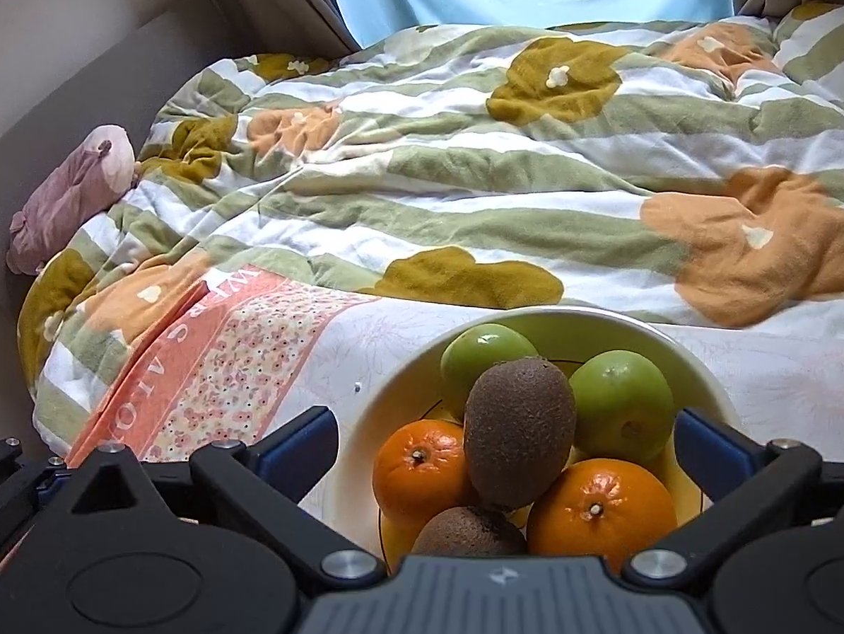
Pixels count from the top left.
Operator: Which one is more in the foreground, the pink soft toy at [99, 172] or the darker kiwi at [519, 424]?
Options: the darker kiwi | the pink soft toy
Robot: the darker kiwi
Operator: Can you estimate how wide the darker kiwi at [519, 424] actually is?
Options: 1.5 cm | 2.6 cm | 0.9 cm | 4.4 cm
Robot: 4.4 cm
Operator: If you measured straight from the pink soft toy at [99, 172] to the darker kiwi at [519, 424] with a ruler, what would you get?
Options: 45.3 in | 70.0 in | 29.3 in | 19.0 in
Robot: 45.3 in
